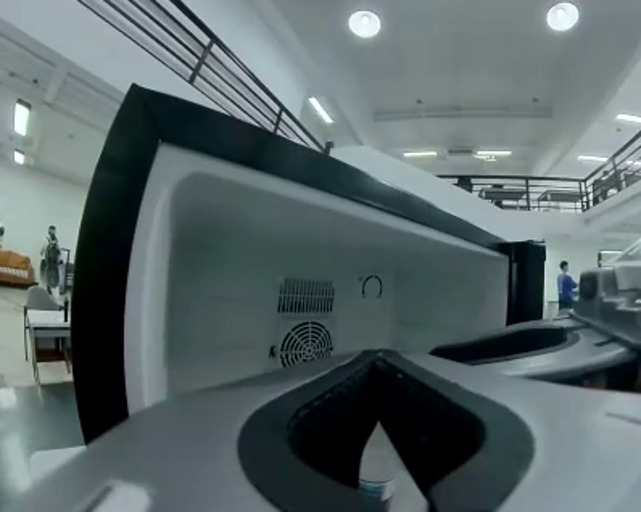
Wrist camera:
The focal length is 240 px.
The camera depth at the spot at (432,158) is 23.5 ft.
Along the camera's viewing axis, the spot at (521,224) is 10.2 ft out.
The spot at (578,124) lies at a distance from the spot at (232,86) of about 25.6 ft.
Ranking the spot at (269,305) and the spot at (578,124) by depth, the farther comes out as the spot at (578,124).
A string stretched from the spot at (269,305) to the spot at (521,224) would measure 14.4 ft.
The estimated depth of the spot at (483,13) from the camera is 7.6 ft.
The vector from the spot at (414,184) to the spot at (432,158) has a length of 13.8 ft.
